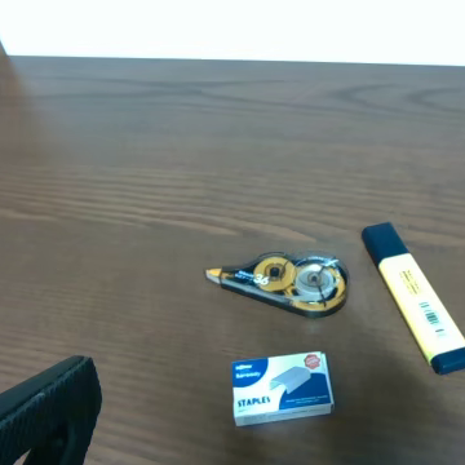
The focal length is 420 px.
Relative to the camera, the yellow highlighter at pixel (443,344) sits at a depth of 9 in.
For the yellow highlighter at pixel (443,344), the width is 1 in.
